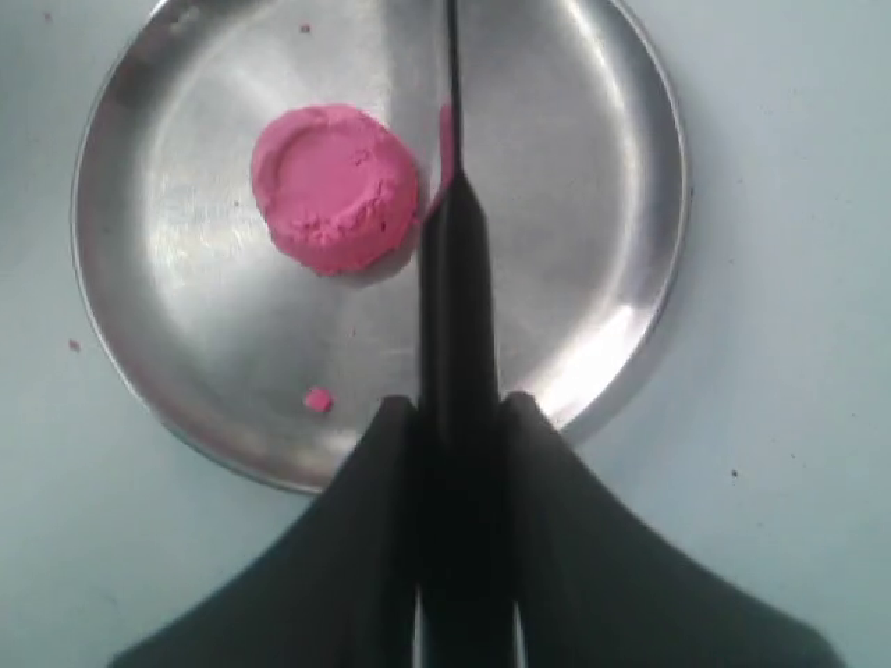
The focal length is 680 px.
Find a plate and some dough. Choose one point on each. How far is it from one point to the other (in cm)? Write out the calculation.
Plate: at (585, 210), depth ~ 29.5 cm
Dough: at (334, 187), depth ~ 28.3 cm
Gap in the image plane ~ 10.6 cm
Depth gap = 29.5 - 28.3 = 1.2 cm
Distance = sqrt(gap in the image plane**2 + depth gap**2) = sqrt(10.6**2 + 1.2**2) = 10.7 cm
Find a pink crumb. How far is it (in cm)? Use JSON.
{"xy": [318, 402], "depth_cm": 29.0}
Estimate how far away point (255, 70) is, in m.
0.326
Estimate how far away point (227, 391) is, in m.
0.293
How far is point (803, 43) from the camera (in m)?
0.307
